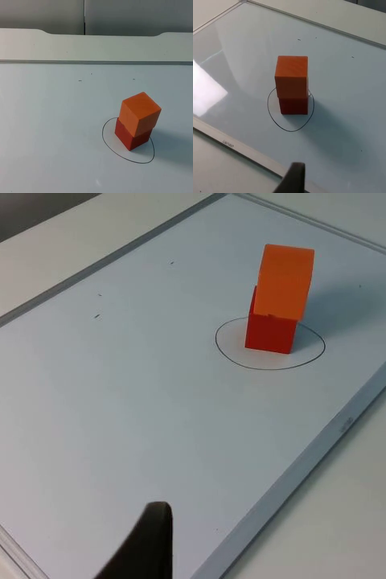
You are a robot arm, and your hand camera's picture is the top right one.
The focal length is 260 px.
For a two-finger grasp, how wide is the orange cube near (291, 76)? about 5.0 centimeters
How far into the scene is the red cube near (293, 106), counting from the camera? about 45.3 centimeters
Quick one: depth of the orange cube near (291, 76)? about 39.5 centimeters
